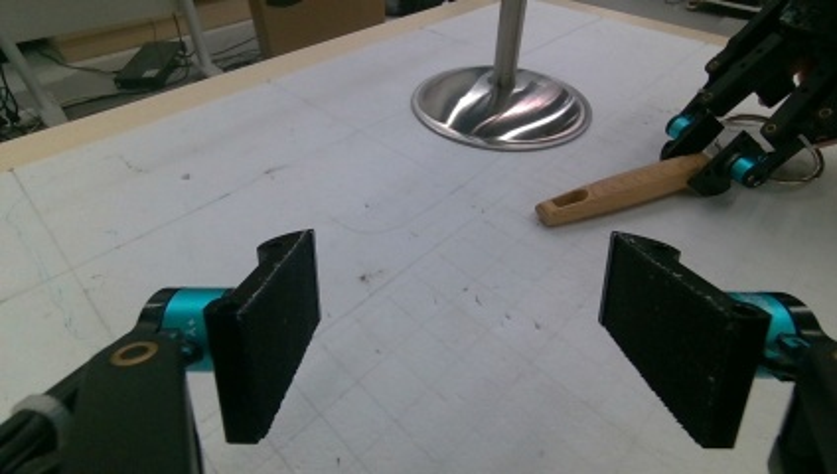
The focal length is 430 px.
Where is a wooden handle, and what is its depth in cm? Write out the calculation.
Position in the image: (652, 182)
Endpoints: (618, 174), (628, 206)
Apparent size = sqrt((628 - 618)**2 + (206 - 174)**2) = 34 px
Real size ~ 2.0 cm
Distance from the camera = focal length * real size / apparent size = 430 * 2.0 / 34 = 25.3 cm
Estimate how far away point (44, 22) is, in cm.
136.9
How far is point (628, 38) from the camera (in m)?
0.483
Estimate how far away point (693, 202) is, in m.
0.271
